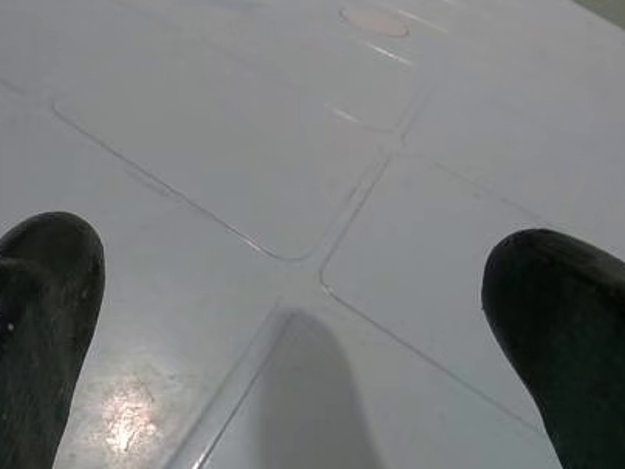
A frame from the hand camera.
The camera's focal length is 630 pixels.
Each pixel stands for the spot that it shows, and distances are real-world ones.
Question: How far do you reckon point (542, 205) is from point (437, 431)? Roughly is fine.
Answer: 0.14 m

Question: Of the two, point (6, 381) and point (437, 431), which is closest to the camera?
Answer: point (6, 381)

Question: need distance point (497, 133) to point (6, 381)
Roughly is fine.
Answer: 0.29 m

Question: Checking: how far is point (502, 198) from my camera right now? Roughly is fine.
Answer: 0.26 m

Question: Does the camera see point (174, 415) from a shorter distance than point (542, 205)?
Answer: yes

Question: Please compute the straight-line distance between point (174, 415) and point (565, 245). Roughly is fine.
Answer: 0.08 m

Question: How much distance separates the camera from point (497, 133)? Roughly is fine.
Answer: 0.31 m

